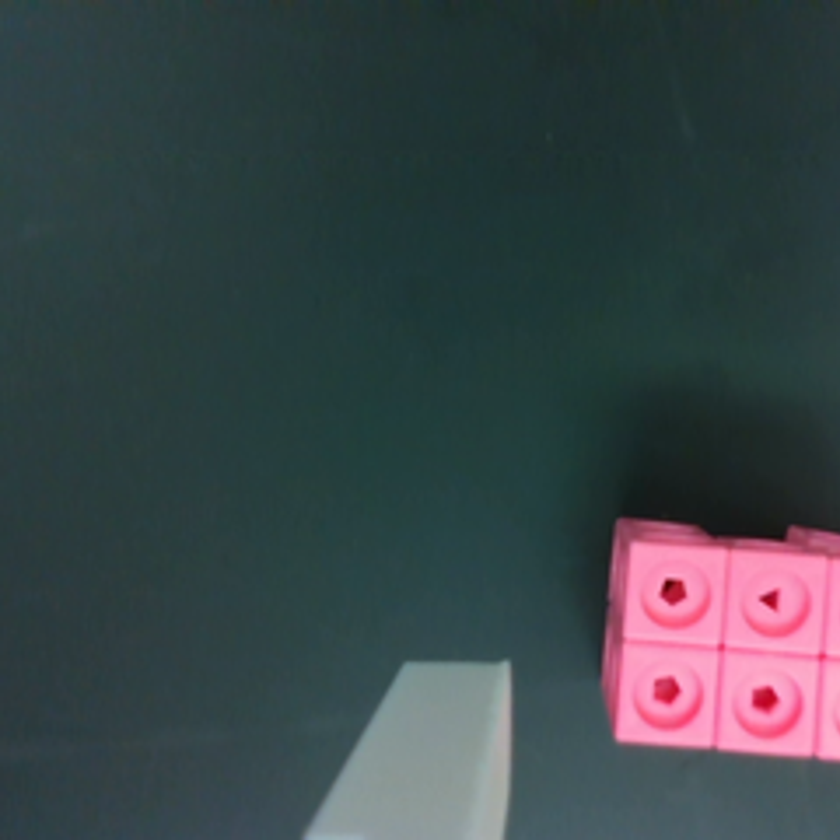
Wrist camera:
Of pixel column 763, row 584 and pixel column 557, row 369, pixel column 557, row 369 is lower.
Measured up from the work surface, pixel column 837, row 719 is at 0.039 m.
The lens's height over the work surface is 0.243 m.
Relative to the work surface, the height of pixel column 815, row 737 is 0.039 m.
